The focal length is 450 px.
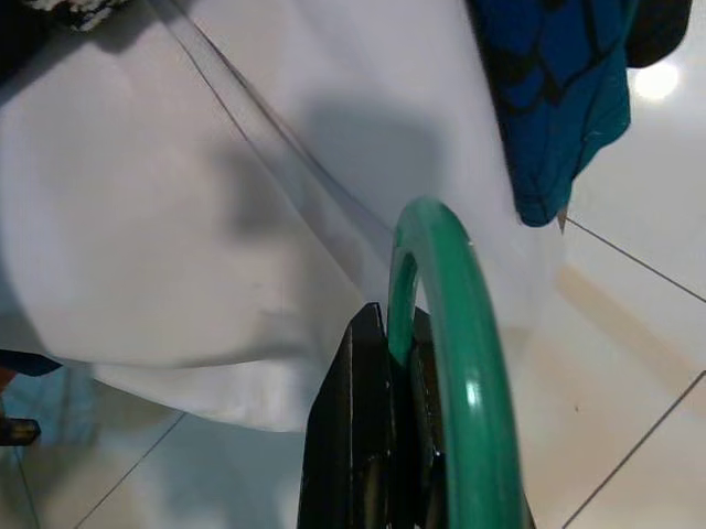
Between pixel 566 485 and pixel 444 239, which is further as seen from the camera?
pixel 566 485

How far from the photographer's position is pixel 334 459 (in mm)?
65

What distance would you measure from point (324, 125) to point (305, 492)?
10.4cm

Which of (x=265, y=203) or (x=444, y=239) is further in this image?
(x=265, y=203)

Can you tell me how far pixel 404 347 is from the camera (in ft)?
0.26

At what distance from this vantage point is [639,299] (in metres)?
0.66

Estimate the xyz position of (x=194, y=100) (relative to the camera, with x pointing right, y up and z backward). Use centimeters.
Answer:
(-4.6, 4.5, -13.0)

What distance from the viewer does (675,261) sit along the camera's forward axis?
0.66 metres

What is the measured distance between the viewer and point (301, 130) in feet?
0.44

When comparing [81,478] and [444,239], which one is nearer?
[444,239]

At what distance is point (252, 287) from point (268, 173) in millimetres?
35

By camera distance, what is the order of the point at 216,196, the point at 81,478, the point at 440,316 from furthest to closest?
1. the point at 81,478
2. the point at 216,196
3. the point at 440,316

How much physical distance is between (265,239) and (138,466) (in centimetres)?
98.3

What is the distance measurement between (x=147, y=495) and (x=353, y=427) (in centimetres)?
102.2

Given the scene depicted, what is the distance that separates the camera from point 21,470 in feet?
3.33

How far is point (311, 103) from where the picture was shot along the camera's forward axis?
0.440 feet

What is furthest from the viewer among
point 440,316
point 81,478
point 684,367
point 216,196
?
point 81,478

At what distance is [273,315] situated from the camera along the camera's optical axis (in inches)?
5.49

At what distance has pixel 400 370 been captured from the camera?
0.08 m

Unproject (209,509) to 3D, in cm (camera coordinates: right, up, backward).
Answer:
(-27.5, -47.5, -84.1)

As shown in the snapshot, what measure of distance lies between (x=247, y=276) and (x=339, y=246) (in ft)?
0.10

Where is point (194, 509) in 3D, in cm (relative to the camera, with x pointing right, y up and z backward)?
(-30.4, -48.0, -84.9)
